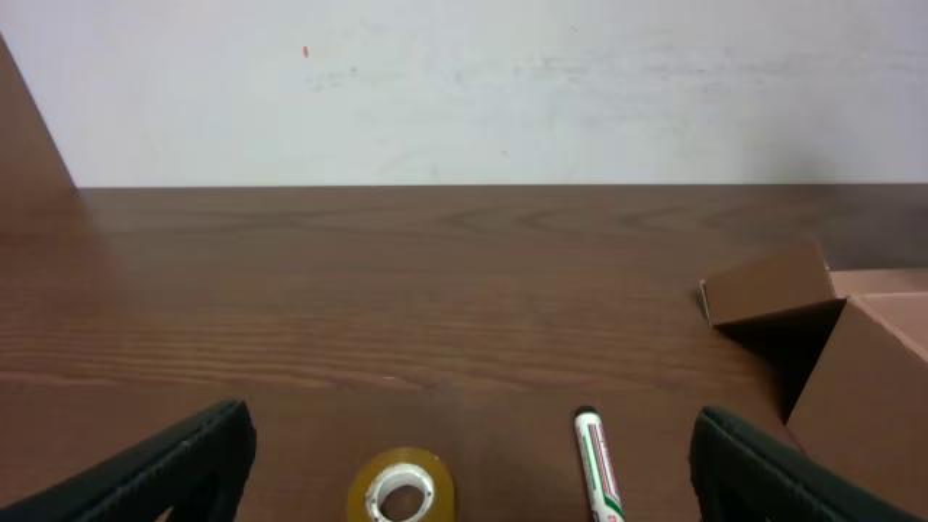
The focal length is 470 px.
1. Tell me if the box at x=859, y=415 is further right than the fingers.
Yes
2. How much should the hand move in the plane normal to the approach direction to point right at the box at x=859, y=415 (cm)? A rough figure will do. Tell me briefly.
Go 19 centimeters to the right and 9 centimeters down.
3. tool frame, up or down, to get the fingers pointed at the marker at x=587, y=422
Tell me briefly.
Move the gripper down.
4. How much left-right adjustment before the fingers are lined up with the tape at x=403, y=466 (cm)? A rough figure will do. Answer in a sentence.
The TCP must translate sideways to align with the tape at x=403, y=466, by 3 centimeters to the left.
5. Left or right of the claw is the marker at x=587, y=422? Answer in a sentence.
To bring the tool in line with the marker at x=587, y=422, nudge it right.
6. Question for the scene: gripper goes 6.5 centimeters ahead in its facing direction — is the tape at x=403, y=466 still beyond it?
Yes
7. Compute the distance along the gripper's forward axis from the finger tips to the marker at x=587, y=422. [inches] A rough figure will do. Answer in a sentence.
The along-axis distance from the fingertips to the marker at x=587, y=422 works out to 5 inches.
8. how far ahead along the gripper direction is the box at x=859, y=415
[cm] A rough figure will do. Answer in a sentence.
Along the tool axis, the box at x=859, y=415 sits beyond the tool tip by 10 centimeters.
